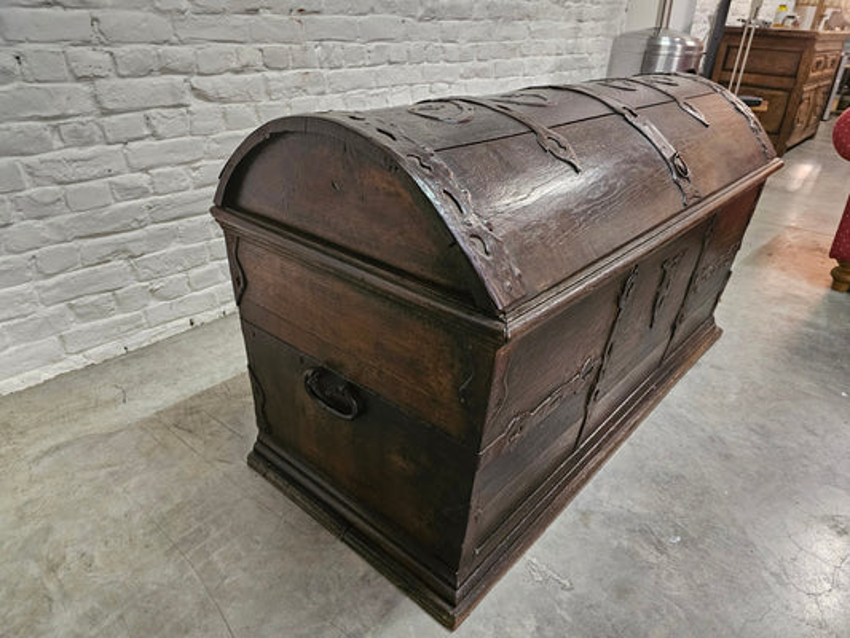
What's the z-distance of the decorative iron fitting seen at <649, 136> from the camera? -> Somewhere near 62.6 inches.
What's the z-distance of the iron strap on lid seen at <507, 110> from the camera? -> Somewhere near 56.0 inches.
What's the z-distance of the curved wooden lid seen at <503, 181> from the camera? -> Somewhere near 47.0 inches.
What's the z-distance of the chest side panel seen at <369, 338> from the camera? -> Somewhere near 49.1 inches.
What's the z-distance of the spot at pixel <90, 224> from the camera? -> Somewhere near 76.4 inches.
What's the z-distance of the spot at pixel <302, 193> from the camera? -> Somewhere near 49.6 inches.
